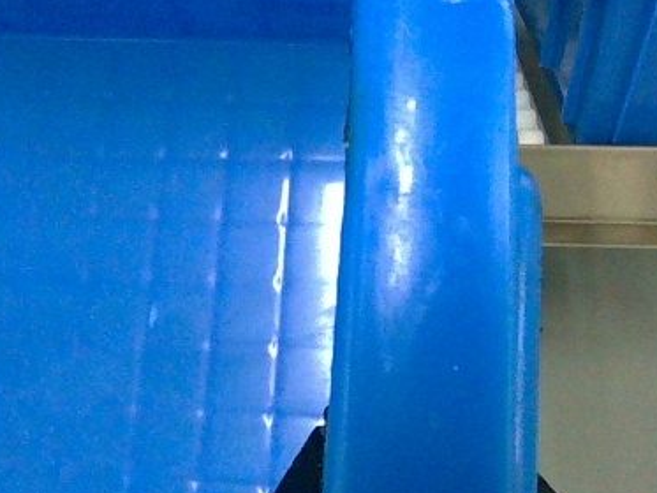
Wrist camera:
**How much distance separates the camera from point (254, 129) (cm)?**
approx. 25.8 cm

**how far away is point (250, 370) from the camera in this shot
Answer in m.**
approx. 0.231 m

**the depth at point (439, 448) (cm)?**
approx. 6.4 cm

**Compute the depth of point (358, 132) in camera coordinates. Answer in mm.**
approx. 75 mm

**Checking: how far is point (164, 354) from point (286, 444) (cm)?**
approx. 5.0 cm

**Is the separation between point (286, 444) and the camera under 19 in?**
yes

